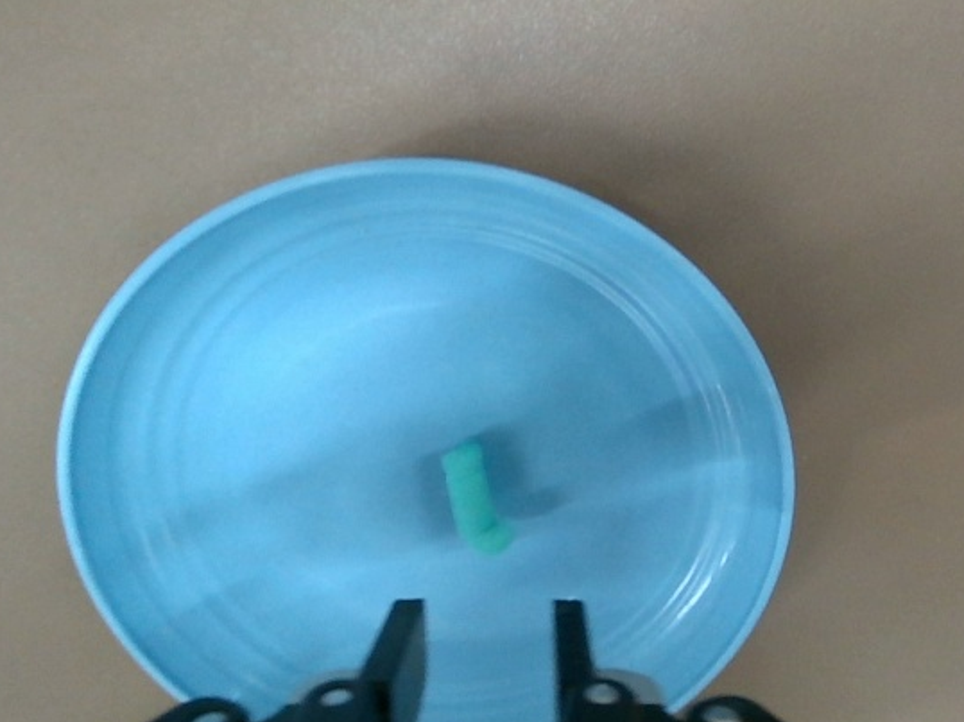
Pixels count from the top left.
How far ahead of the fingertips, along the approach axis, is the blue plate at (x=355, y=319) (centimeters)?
3.0 cm ahead.

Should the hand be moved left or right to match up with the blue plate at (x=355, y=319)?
Left.

